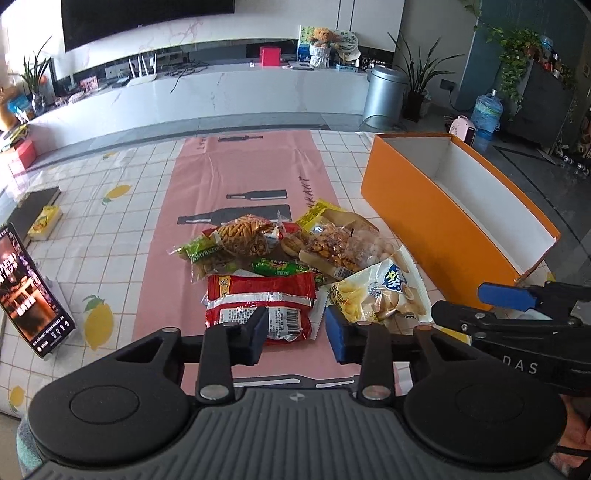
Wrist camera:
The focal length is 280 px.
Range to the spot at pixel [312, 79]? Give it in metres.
Around 1.52 m

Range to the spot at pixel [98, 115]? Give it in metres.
Around 1.30 m

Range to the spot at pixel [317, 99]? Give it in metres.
Around 1.63 m

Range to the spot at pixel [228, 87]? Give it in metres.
Around 1.45 m

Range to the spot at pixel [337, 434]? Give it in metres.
Around 0.05 m

